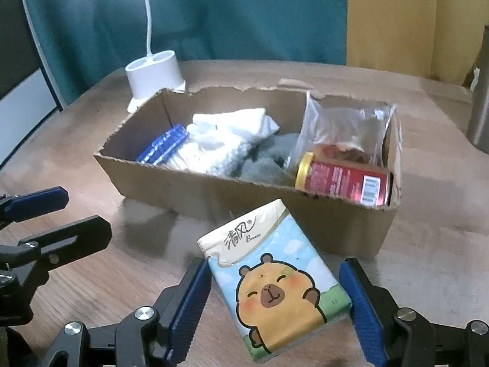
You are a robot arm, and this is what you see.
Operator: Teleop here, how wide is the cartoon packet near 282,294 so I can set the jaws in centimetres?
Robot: 4.3 centimetres.
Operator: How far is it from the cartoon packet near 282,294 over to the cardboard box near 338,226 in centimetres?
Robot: 7.5 centimetres.
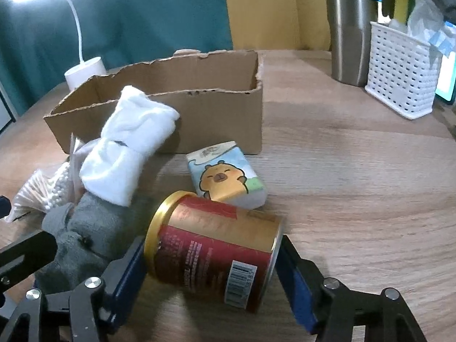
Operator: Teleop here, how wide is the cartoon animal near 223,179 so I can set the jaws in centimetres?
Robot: 3.4 centimetres.
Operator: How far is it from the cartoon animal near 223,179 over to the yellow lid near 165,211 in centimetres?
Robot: 6.1 centimetres.
